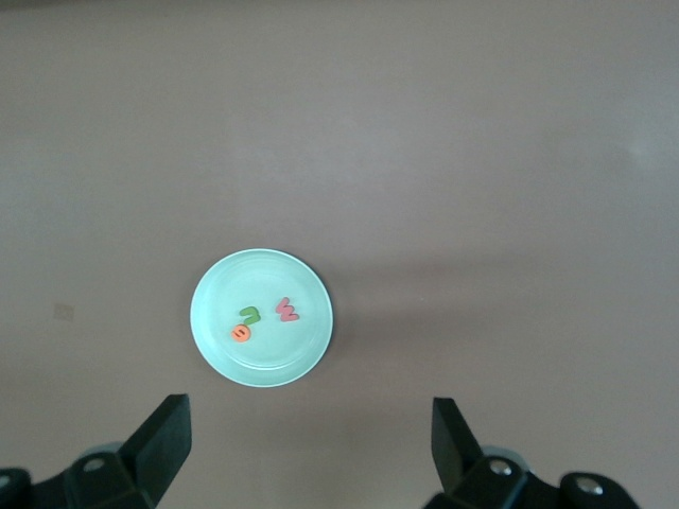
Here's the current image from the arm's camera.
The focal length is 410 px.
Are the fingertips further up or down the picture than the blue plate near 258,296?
down
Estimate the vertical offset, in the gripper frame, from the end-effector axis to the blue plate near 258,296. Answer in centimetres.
down 4.7 cm
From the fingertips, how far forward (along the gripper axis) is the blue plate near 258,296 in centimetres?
42.2 cm
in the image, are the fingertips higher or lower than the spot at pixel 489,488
higher
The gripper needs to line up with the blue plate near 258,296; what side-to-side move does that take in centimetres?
left 10.5 cm
